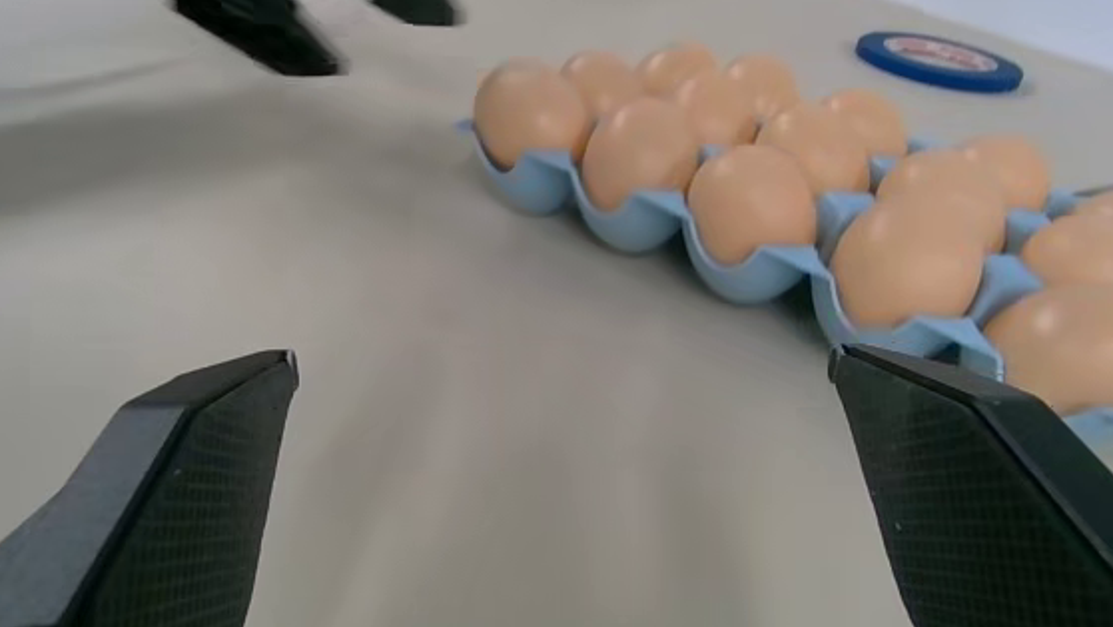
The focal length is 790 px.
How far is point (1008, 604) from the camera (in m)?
0.07
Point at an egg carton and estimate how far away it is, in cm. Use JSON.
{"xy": [543, 182], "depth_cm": 28.9}
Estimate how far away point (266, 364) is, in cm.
9.6
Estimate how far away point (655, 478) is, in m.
0.20
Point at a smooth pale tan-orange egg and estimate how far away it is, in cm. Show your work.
Pixel: (750, 200)
Endpoints: (692, 216), (808, 186)
Size in pixels = sqrt((808 - 692)**2 + (216 - 186)**2) = 120 px
Physical size ~ 3.7 cm
Distance from the camera = focal length * physical size / size in pixels = 790 * 3.7 / 120 = 24.4 cm
